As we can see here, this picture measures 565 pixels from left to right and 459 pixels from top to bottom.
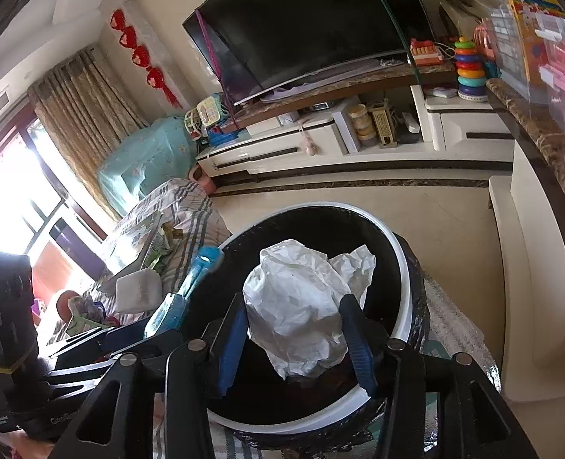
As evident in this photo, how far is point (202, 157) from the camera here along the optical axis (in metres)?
1.65

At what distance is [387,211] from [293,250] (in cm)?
82.7

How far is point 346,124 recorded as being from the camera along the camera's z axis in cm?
95.6

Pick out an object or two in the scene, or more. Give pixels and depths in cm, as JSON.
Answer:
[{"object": "crumpled white wrapper", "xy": [302, 309], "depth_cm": 11.2}]

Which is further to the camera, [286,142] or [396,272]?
[286,142]

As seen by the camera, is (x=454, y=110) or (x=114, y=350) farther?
(x=454, y=110)

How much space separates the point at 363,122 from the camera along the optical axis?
937 millimetres

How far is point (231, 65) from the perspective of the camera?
1.13 metres

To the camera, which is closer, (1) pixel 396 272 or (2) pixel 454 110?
(1) pixel 396 272

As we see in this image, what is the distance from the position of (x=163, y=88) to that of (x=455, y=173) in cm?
210.0

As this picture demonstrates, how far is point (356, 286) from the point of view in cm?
13.8

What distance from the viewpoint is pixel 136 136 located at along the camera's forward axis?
1.90m

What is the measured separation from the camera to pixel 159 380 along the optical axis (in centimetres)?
6.2

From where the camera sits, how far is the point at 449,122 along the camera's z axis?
663mm

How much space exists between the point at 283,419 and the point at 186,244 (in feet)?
0.97

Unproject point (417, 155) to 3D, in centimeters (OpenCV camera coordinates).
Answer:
(55.6, -31.4, 85.3)

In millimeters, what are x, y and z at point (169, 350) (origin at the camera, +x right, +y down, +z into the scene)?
(-73, 77, 128)

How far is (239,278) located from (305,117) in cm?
106.8
